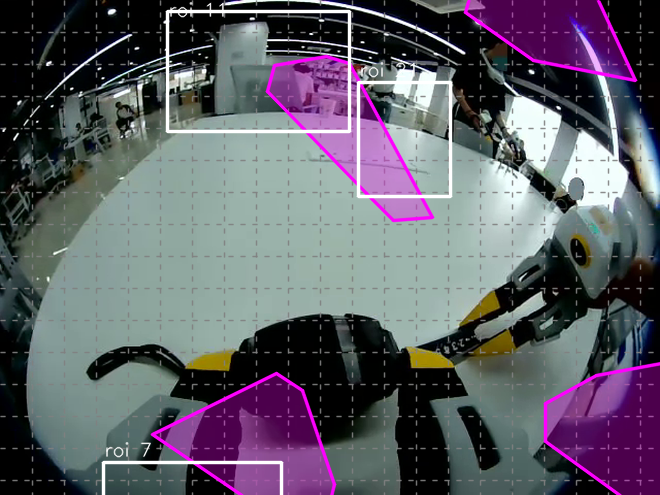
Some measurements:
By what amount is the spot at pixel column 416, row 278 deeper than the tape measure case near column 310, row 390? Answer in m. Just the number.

0.161

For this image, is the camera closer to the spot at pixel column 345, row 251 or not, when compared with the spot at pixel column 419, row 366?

no

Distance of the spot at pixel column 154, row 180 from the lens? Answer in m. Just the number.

0.335

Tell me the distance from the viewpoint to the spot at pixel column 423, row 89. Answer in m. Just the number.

4.264

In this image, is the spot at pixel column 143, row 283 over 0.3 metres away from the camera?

no

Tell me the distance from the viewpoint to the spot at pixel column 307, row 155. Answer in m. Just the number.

0.448

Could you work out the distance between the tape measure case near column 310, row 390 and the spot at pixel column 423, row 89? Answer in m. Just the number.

6.700

